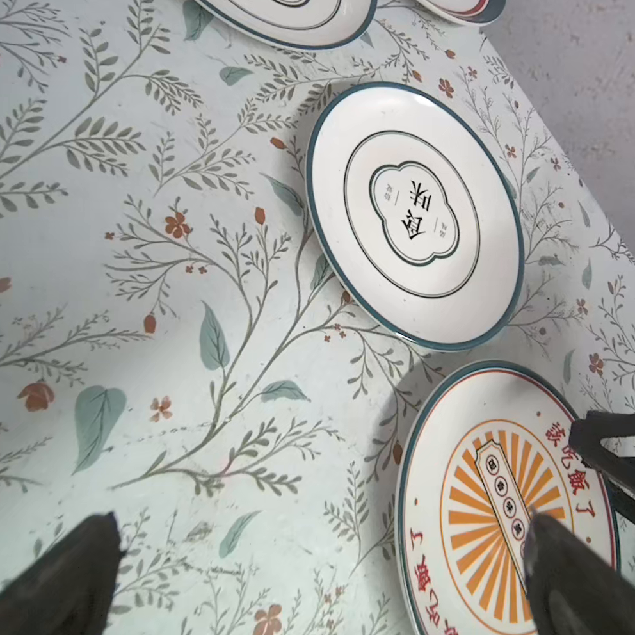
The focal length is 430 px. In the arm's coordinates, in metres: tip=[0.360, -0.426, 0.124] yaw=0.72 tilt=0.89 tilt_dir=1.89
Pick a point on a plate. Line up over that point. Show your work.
Plate: at (413, 212)
Going straight down, the gripper lands at: (200, 497)
Gap right in the picture ≈ 0.132 m
Gap up in the picture ≈ 0.165 m
Picture right, in the arm's axes = (cos(yaw), sin(yaw)) = (cos(0.72), sin(0.72)) = (0.752, 0.659)
Picture up, in the arm's axes = (-sin(yaw), cos(yaw)) = (-0.659, 0.752)
Move = gap right × picture right + gap up × picture up = 0.132 × (0.752, 0.659) + 0.165 × (-0.659, 0.752) = (-0.009, 0.211) m
Goal = tip + move = (0.360, -0.426) + (-0.009, 0.211) = (0.351, -0.215) m
Length of the move = √((-0.009)² + 0.211²) = 0.211 m
Lined up already (within 0.02 m)? 0.211 ≥ 0.02, so no
